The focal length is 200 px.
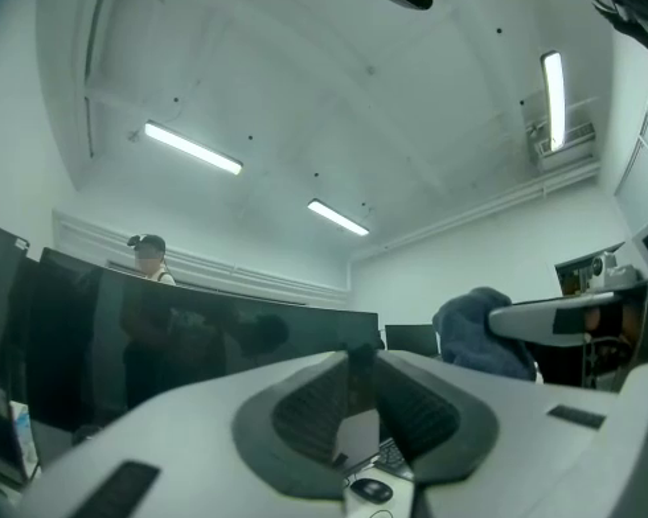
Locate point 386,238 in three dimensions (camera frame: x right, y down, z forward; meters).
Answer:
(1.353, -0.449, 4.155)

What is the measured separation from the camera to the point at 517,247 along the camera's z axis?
86.23 inches

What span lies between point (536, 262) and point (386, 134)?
9.330 ft

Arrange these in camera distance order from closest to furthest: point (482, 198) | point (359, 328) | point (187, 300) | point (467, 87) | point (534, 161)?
point (187, 300)
point (359, 328)
point (467, 87)
point (534, 161)
point (482, 198)

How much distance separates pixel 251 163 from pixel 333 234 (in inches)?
83.51

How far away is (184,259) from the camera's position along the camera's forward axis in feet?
8.406

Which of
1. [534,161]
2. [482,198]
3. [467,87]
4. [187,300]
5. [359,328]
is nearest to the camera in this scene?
[187,300]

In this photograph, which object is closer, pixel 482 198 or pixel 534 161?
pixel 534 161

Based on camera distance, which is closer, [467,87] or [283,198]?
[467,87]

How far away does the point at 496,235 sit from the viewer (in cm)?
249.5

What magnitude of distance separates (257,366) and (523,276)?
135.95 inches

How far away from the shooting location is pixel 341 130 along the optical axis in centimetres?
217.8

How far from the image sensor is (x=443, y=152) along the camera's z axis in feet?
7.300

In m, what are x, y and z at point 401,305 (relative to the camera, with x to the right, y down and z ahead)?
(1.422, 0.891, 3.473)

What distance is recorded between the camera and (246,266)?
3.105 metres

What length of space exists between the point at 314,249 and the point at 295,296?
3.481 ft

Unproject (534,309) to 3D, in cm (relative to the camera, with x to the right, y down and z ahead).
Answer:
(15.9, 4.1, 10.0)

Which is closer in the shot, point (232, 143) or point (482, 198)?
point (232, 143)

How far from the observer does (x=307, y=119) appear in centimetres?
208.8

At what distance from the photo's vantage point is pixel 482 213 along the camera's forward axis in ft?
8.879

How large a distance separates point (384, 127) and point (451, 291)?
269.6 cm

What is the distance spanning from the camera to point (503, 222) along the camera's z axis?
8.042ft

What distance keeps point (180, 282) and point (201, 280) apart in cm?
29.8
